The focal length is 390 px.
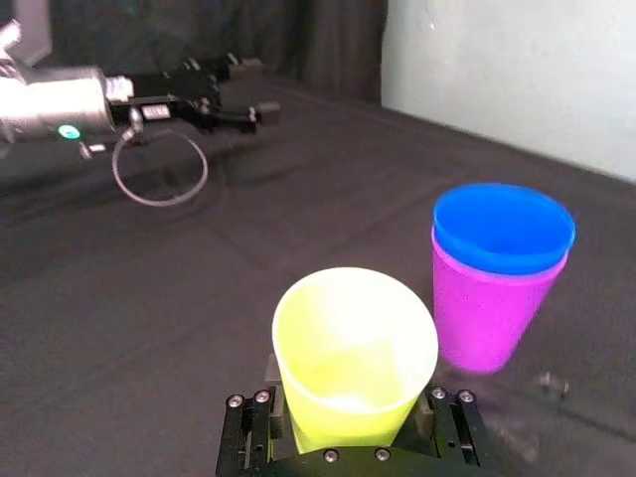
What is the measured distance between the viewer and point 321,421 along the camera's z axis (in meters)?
0.14

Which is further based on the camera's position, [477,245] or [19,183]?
[19,183]

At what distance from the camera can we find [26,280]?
1.057 feet

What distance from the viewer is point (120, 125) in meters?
0.35

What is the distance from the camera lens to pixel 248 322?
0.27 meters

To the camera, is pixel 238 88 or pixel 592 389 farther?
pixel 238 88

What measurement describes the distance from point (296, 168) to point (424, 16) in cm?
56.0

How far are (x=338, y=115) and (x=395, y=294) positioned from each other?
486 mm

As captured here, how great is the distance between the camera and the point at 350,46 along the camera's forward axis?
82.7 cm

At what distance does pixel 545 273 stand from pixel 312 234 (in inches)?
8.27

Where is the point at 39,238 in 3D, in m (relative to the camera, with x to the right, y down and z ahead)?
(-0.272, -0.006, 0.373)

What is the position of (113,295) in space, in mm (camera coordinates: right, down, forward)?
(-161, 39, 301)

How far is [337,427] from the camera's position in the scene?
0.442 ft

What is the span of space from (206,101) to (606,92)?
0.60 m

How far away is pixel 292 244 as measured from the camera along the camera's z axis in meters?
0.34

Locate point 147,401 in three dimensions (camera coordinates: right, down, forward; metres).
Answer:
(-0.101, 0.091, 0.225)

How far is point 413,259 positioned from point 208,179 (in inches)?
10.34

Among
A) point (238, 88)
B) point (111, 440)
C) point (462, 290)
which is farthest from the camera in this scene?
point (238, 88)

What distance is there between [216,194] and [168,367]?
0.22 m

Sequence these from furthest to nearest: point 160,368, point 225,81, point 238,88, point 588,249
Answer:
point 238,88, point 225,81, point 588,249, point 160,368

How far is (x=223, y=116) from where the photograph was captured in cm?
35.3

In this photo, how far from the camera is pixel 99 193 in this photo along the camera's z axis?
0.44 meters

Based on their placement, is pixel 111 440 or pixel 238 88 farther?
pixel 238 88
